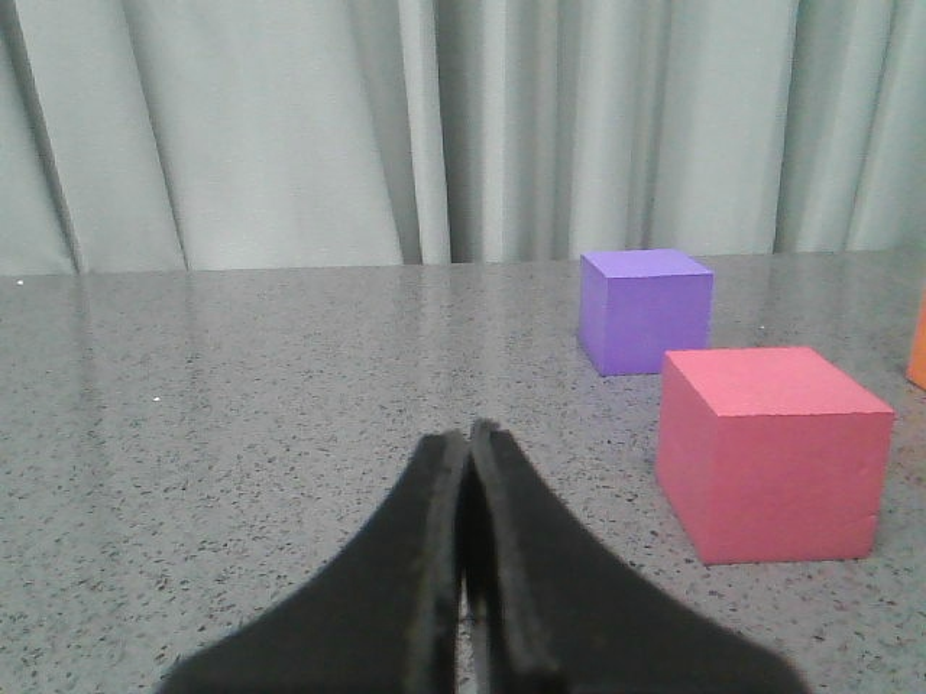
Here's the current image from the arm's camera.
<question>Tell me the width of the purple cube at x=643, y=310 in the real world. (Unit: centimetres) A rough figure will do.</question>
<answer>8 centimetres</answer>
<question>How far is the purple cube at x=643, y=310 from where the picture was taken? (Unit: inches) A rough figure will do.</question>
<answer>16 inches</answer>
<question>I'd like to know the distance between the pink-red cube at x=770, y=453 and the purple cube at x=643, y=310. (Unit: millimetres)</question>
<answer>166 millimetres</answer>
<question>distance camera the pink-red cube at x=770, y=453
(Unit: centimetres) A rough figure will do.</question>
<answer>24 centimetres</answer>
